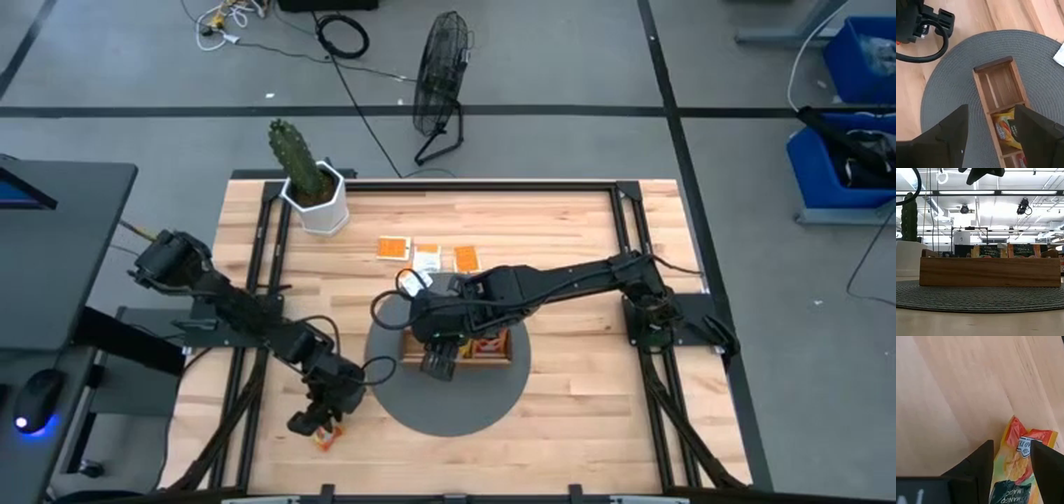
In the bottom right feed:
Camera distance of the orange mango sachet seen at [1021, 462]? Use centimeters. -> ~11.2 centimeters
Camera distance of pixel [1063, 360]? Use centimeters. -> ~16.0 centimeters
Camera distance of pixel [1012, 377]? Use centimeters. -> ~12.8 centimeters
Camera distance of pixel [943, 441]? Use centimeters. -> ~10.1 centimeters
